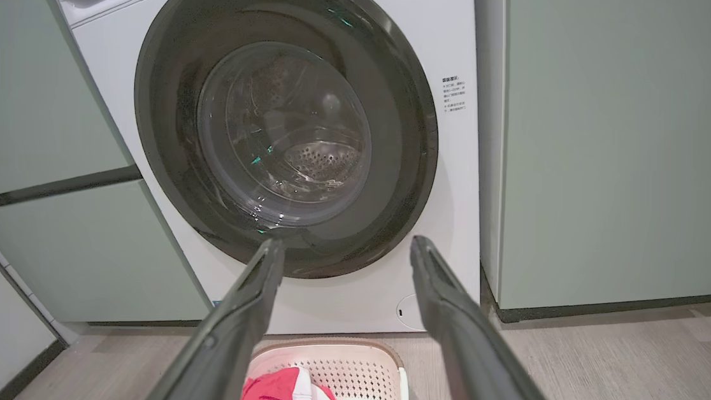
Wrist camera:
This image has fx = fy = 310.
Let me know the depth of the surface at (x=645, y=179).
476 mm

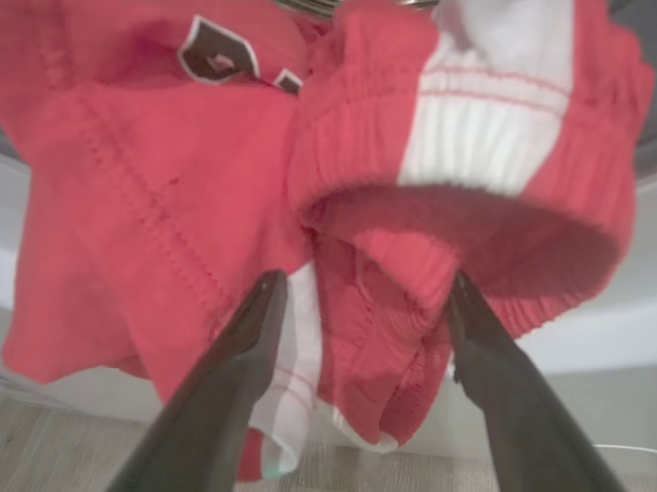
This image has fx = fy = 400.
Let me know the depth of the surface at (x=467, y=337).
79 mm

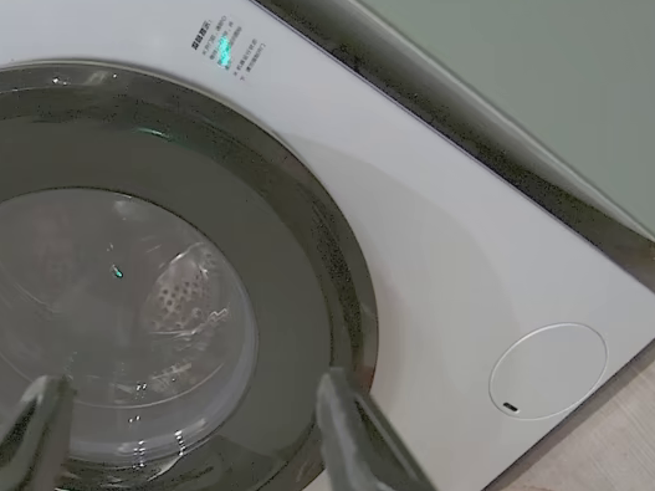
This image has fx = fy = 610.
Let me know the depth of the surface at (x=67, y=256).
513 mm

